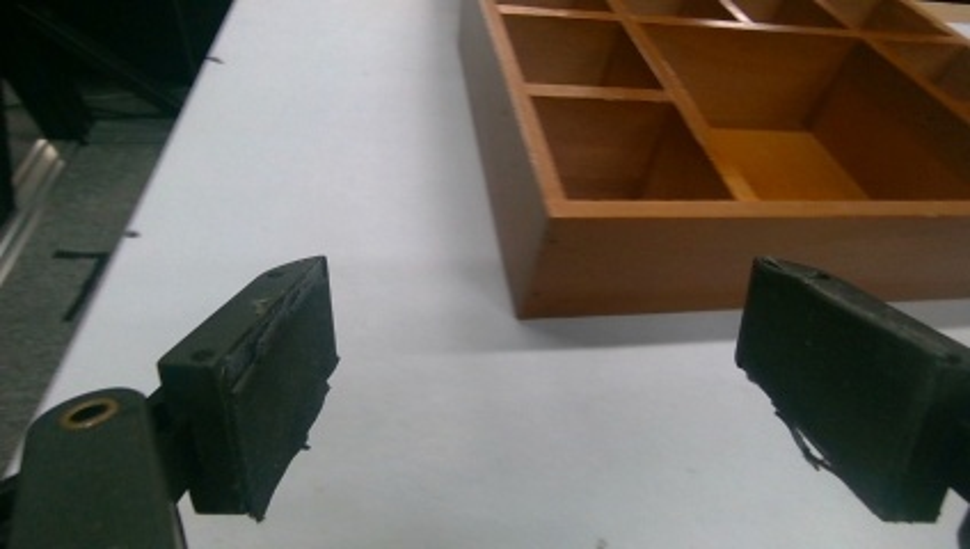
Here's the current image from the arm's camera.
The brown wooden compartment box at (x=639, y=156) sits 19.9 cm from the camera.
